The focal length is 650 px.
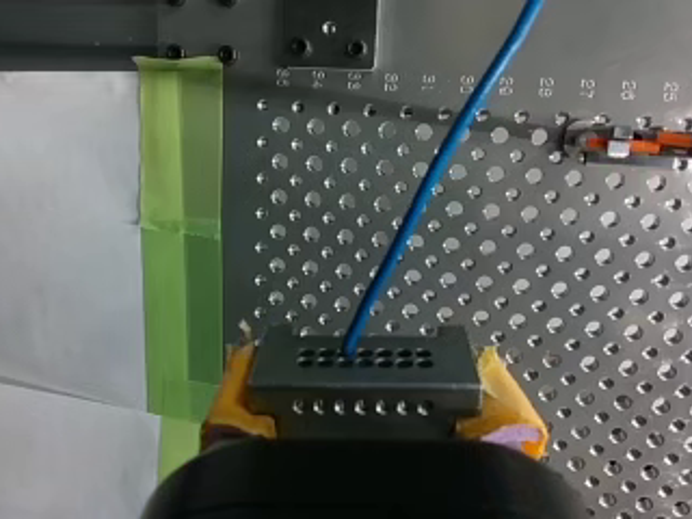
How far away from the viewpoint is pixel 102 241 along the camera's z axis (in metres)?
0.401

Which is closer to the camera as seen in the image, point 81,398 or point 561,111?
point 561,111

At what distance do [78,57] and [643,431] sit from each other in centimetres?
38.7

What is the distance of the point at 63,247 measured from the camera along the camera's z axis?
40.8 cm

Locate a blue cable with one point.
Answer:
(420, 204)

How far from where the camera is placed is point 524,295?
35.7cm

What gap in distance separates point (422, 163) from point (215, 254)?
13.3 cm

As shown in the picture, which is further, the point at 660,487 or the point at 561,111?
the point at 660,487

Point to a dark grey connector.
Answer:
[364, 375]

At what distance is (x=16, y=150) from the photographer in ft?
1.320

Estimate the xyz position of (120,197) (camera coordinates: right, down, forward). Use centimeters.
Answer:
(-13.5, -3.7, 39.3)

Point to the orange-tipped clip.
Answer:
(658, 141)

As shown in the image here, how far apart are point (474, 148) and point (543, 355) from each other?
0.122 metres

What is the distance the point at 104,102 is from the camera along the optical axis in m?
0.385

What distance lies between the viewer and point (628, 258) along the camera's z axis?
34.4 centimetres

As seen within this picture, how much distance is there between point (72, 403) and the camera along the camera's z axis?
0.429 meters

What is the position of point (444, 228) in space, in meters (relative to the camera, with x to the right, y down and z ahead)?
(0.054, -0.017, 0.359)

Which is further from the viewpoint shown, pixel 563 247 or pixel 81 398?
pixel 81 398

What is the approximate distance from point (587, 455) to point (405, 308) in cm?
13.3

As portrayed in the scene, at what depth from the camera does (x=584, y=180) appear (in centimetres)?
34.0
